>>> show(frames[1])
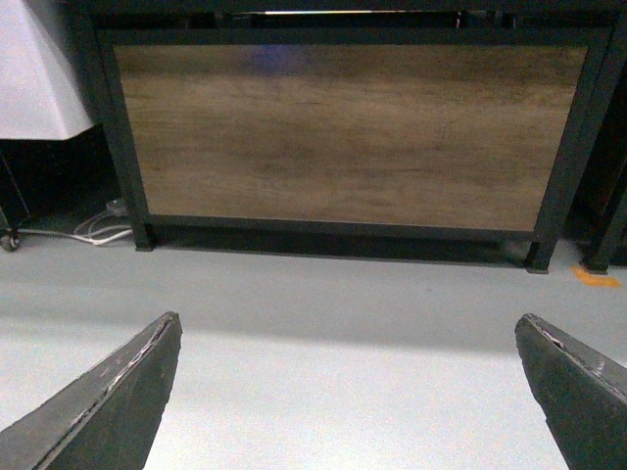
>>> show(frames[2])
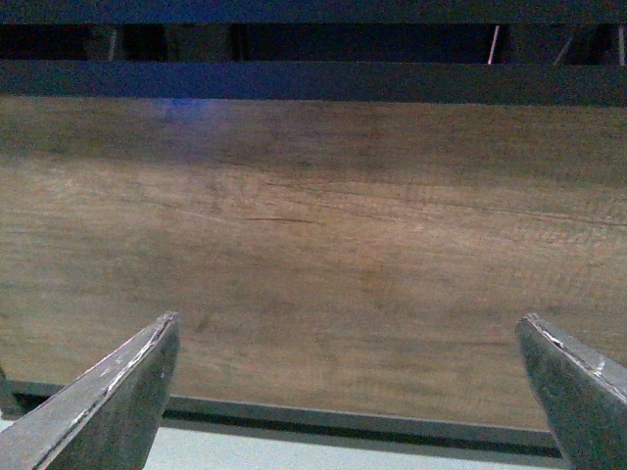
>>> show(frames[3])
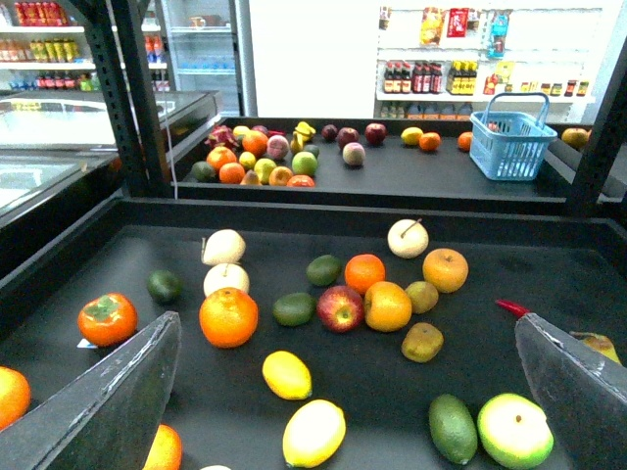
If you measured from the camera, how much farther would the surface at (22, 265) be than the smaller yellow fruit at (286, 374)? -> About 0.170 m.
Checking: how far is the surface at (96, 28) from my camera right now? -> About 0.794 m.
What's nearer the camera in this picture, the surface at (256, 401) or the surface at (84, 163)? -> The surface at (256, 401).
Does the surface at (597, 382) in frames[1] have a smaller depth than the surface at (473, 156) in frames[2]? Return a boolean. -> True
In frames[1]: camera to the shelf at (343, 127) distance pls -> About 0.856 m.
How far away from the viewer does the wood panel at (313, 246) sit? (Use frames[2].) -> About 0.400 m.
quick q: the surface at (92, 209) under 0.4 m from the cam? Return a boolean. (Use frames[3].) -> False
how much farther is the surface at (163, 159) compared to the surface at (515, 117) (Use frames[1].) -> About 0.148 m.
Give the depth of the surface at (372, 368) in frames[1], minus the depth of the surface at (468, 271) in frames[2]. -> 0.343 m.
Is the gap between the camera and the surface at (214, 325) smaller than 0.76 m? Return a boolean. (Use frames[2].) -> True
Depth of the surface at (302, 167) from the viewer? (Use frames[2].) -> About 0.362 m.
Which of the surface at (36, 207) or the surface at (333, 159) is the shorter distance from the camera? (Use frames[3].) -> The surface at (36, 207).
